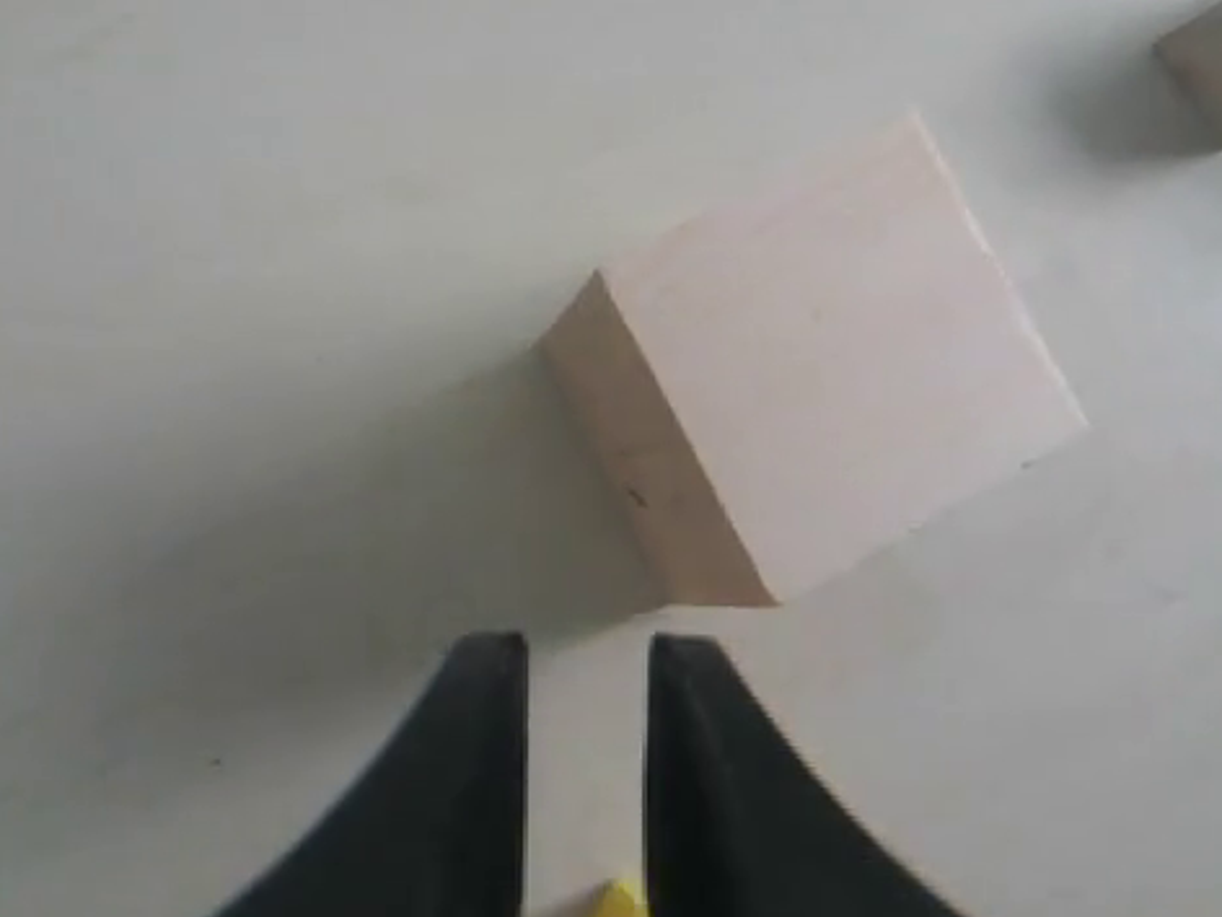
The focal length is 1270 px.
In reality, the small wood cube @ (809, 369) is 0.10 m wide.
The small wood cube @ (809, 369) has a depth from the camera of 0.26 m.
